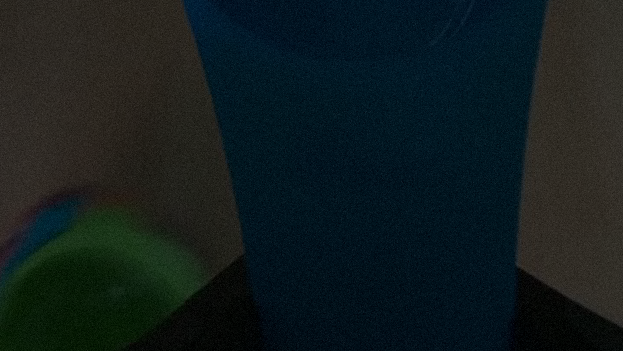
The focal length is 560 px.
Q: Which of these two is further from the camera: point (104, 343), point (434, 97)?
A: Point (104, 343).
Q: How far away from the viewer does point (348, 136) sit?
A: 70 millimetres.
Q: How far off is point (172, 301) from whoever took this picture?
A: 182 millimetres.
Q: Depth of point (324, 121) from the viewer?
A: 69 millimetres.
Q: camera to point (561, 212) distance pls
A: 302 millimetres.
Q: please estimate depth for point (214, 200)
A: 251 millimetres.
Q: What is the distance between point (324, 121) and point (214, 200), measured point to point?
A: 188 millimetres.
